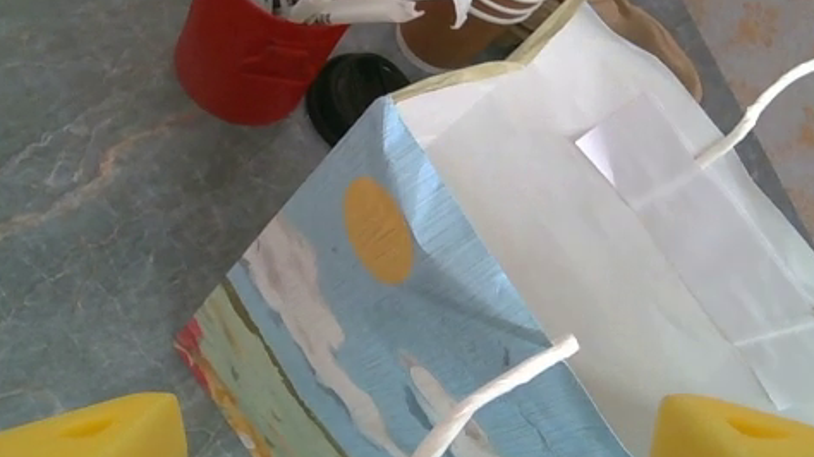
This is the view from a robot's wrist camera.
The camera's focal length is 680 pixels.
Operator: Hit the red cup at (248,62) from its right side, as seen in the image: would it move toward the picture's middle?
Robot: no
Operator: Would the right arm have the shorter reach to the red cup at (248,62), if arms stood at the photo's left and right edges?
Robot: no
